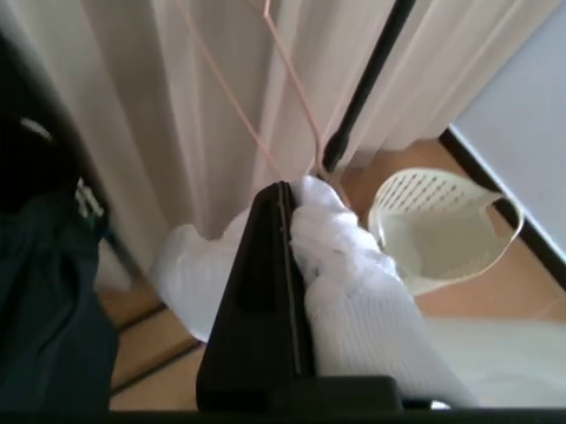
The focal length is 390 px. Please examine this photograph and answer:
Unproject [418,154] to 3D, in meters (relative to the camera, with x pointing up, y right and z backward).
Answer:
(0.248, 0.579, -1.697)

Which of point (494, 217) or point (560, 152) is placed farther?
point (494, 217)

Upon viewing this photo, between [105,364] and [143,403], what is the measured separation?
0.663 meters

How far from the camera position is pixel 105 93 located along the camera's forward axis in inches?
23.17

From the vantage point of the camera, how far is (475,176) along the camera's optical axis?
165.6 centimetres

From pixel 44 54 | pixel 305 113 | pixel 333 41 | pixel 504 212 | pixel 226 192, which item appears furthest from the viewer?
pixel 504 212

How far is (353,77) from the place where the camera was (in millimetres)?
921

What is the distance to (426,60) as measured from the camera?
1097 millimetres

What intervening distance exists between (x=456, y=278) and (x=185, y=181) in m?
0.809

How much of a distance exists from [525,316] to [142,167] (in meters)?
1.430

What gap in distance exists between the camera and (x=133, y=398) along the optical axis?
1.139m

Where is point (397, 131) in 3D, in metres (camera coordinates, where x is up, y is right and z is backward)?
(0.310, 0.436, -1.498)

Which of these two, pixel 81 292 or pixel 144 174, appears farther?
pixel 144 174

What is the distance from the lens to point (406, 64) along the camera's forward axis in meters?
1.057

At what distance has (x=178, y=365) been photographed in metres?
1.199

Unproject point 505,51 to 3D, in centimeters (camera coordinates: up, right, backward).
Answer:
(52.7, 72.5, -129.0)

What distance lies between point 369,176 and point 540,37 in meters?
0.708

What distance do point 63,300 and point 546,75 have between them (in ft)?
4.913

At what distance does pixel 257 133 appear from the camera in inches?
34.34

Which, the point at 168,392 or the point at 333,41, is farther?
the point at 168,392

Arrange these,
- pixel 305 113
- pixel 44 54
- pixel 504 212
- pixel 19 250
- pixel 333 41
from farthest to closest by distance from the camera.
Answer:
pixel 504 212 → pixel 305 113 → pixel 333 41 → pixel 44 54 → pixel 19 250

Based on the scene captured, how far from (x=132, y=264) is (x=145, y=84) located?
2.249ft

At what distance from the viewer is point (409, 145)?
67.16 inches
